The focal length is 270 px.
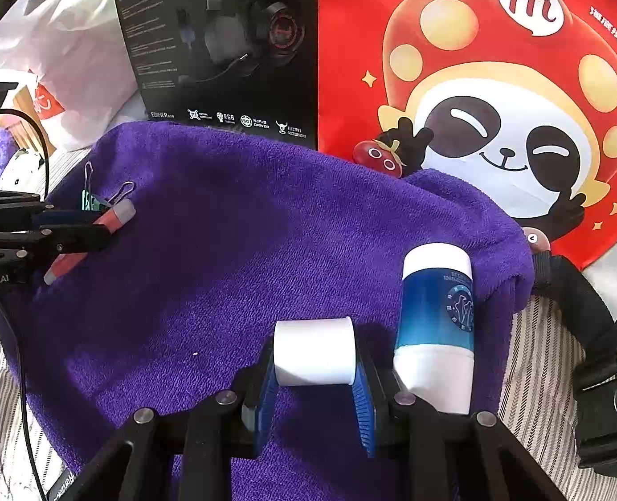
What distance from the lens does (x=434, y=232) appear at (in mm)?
132

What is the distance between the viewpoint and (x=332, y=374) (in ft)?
0.304

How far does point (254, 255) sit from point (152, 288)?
65mm

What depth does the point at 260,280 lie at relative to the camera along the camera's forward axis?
5.55 inches

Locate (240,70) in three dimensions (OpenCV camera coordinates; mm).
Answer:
(-51, -136, 168)

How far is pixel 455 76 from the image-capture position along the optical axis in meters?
0.098

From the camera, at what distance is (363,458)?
93 mm

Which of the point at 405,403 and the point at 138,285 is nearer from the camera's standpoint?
the point at 405,403

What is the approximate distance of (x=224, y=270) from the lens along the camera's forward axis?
145 mm

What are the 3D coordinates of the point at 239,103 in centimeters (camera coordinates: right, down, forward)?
(-5.7, -12.1, 19.6)

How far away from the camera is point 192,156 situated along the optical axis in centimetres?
17.8

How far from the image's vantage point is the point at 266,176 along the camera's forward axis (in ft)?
0.536

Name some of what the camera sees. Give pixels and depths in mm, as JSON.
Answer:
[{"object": "blue-and-white tube", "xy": [439, 326], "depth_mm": 94}, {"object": "red panda bag", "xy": [510, 107], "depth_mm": 92}]

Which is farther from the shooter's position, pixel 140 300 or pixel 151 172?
pixel 151 172

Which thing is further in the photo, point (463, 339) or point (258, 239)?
point (258, 239)

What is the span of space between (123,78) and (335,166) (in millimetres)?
267

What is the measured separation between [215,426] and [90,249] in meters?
0.150

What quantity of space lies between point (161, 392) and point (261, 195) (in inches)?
5.01
